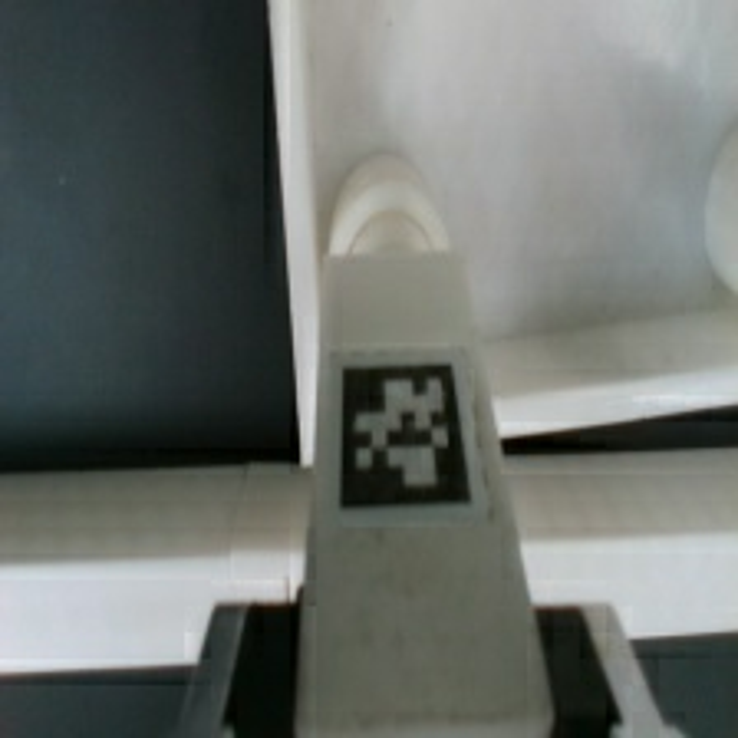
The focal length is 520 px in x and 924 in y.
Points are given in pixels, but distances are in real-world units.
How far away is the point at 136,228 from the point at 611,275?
0.144m

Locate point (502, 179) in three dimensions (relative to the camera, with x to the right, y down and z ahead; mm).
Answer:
(38, -31, 154)

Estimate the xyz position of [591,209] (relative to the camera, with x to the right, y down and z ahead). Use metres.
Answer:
(0.065, -0.026, 0.158)

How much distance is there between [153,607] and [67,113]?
82mm

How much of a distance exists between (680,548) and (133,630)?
0.159 metres

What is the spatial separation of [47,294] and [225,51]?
2.72 inches

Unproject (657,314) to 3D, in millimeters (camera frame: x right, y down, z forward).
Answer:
(90, -9, 166)

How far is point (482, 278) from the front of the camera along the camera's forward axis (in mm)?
160

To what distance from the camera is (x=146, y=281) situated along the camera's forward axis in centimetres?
15.8

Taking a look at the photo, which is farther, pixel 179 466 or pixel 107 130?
pixel 179 466

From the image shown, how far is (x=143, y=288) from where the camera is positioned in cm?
15.8

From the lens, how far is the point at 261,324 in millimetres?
163

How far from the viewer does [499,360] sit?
0.158 metres

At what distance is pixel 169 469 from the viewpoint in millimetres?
171

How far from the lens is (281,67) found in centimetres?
11.9

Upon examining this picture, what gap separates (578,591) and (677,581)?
1.19 inches

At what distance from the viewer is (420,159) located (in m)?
0.151

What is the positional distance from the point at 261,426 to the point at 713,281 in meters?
0.146

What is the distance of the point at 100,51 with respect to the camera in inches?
5.65

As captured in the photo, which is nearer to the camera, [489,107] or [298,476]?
[489,107]
